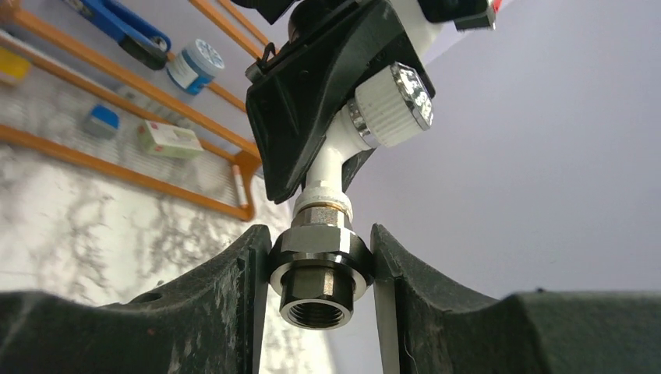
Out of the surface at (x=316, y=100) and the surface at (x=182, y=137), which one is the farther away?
the surface at (x=182, y=137)

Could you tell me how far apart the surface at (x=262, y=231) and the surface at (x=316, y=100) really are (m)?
approximately 0.079m

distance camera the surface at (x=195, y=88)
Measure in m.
approximately 0.563m

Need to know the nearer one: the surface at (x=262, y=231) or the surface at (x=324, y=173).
the surface at (x=262, y=231)

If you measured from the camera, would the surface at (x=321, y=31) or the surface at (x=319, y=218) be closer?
the surface at (x=319, y=218)

